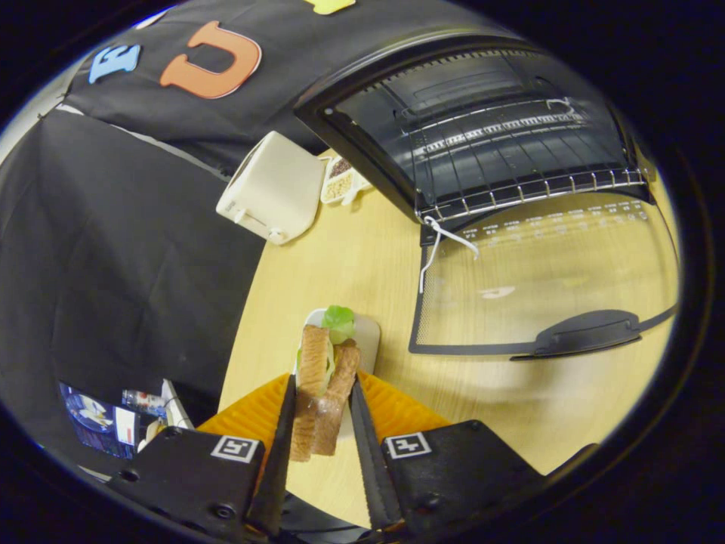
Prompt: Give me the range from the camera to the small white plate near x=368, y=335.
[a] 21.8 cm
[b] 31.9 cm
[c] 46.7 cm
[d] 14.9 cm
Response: a

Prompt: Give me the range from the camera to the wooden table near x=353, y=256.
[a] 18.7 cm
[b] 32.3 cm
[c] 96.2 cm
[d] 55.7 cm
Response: b

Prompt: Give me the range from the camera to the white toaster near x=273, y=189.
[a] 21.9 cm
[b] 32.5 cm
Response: b

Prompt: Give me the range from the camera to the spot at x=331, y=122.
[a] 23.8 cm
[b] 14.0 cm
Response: b

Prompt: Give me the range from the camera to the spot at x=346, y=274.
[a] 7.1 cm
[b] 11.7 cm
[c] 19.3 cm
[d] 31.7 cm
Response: d

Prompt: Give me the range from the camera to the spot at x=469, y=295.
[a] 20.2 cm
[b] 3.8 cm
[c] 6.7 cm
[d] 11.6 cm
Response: a

